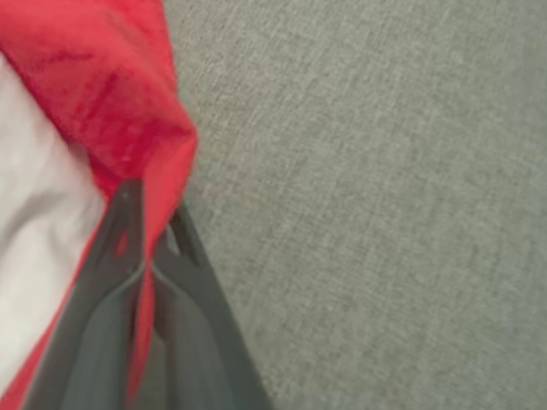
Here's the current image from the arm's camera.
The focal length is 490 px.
Operator: Estimate the camera's range to the point at 534,324.
1: 31 millimetres
2: 133 millimetres
3: 275 millimetres
4: 64 millimetres
Robot: 2
Operator: Estimate the camera's range to the point at 435,160.
1: 72 millimetres
2: 141 millimetres
3: 274 millimetres
4: 534 millimetres
Robot: 2
Operator: Estimate the camera's range to the point at 518,381.
1: 64 millimetres
2: 33 millimetres
3: 126 millimetres
Robot: 3
Operator: Estimate the camera's range to the point at 544,248.
1: 72 millimetres
2: 141 millimetres
Robot: 2
Operator: Estimate the camera's range to the point at 331,146.
1: 52 millimetres
2: 212 millimetres
3: 84 millimetres
4: 133 millimetres
Robot: 4
